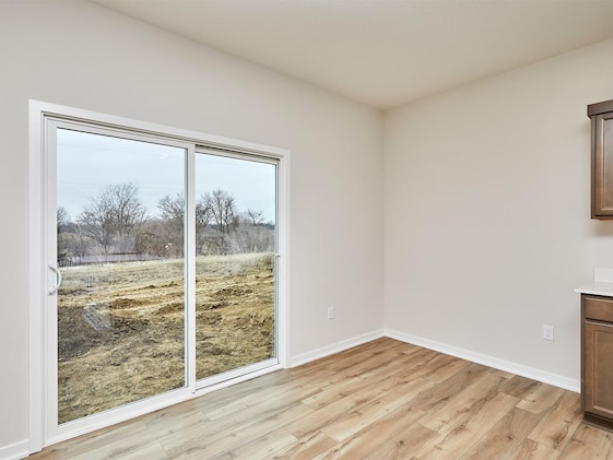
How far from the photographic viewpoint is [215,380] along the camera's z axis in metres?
2.85

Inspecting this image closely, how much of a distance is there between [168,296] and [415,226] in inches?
107

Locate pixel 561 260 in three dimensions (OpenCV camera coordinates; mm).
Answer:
(2123, 255, 2877)

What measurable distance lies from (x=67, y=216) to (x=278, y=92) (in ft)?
6.63

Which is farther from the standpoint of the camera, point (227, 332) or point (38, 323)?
point (227, 332)

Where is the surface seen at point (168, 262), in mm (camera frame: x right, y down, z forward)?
(-1050, 250, 2589)

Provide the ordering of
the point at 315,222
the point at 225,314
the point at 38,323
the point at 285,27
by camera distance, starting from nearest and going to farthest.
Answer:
the point at 38,323, the point at 285,27, the point at 225,314, the point at 315,222

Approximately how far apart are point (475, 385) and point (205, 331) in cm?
231

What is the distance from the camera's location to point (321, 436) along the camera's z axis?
85.5 inches

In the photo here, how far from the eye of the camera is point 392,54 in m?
2.85

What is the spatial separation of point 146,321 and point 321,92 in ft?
8.87

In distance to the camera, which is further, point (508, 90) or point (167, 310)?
point (508, 90)

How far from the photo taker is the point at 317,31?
8.30ft

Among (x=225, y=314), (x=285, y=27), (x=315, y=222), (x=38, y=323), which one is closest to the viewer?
(x=38, y=323)

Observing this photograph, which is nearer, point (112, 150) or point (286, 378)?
point (112, 150)

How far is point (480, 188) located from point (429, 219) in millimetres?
612

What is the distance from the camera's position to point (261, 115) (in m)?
3.06

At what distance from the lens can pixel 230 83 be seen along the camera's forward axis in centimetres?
286

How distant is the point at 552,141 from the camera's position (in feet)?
9.53

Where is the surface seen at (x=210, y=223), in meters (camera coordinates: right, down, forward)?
(-0.80, -0.05, 2.83)

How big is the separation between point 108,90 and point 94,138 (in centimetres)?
33

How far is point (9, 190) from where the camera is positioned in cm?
194

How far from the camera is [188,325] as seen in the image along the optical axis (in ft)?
8.78
